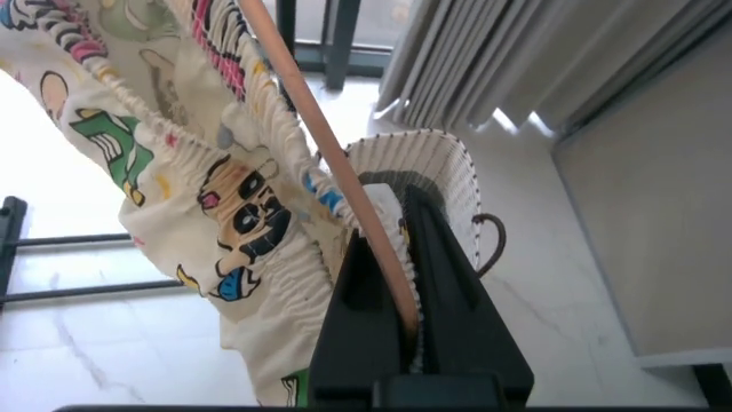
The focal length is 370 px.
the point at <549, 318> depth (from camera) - 48.5 in
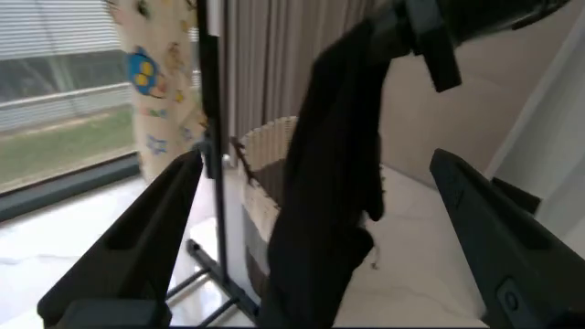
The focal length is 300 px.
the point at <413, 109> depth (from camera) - 59.1 in
